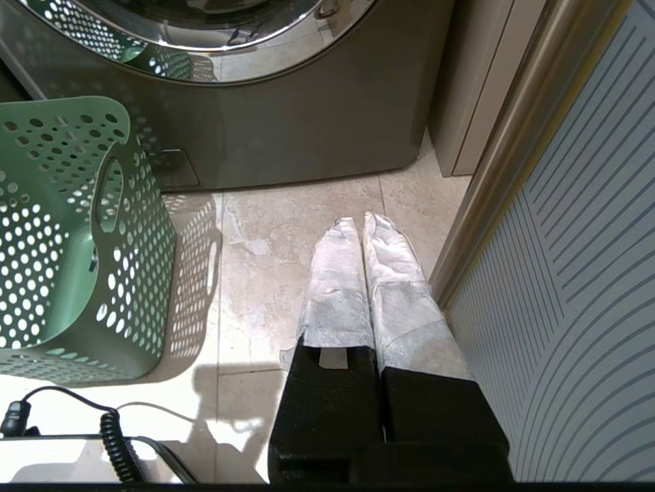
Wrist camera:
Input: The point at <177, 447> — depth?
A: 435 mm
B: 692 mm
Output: B
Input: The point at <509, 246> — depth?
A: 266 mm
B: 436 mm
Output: B
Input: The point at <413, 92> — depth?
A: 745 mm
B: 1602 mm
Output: A
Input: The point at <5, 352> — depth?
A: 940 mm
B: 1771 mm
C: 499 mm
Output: C
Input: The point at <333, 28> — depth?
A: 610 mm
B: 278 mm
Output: A
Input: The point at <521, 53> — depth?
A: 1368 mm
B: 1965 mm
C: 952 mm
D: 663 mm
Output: D
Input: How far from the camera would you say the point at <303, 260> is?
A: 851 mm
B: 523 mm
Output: A
